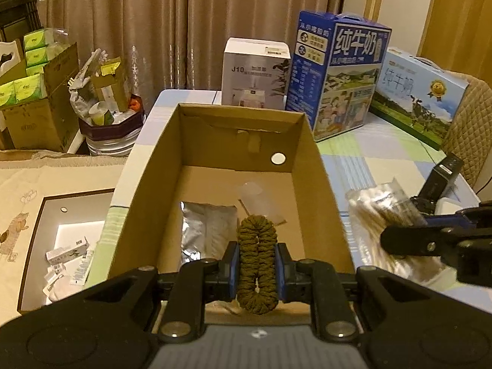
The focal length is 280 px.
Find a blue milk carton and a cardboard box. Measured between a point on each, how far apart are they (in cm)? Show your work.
Blue milk carton: pixel (338, 53), depth ≈ 48.7 cm
Cardboard box: pixel (254, 66), depth ≈ 53.2 cm
Gap across the image ≈ 16.2 cm
Depth gap = 53.2 - 48.7 = 4.5 cm
Total distance = √(gap across the image² + depth gap²) = √(16.2² + 4.5²) = 16.8 cm
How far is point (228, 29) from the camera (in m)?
1.396
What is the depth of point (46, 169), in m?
0.833
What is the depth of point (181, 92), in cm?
74.6
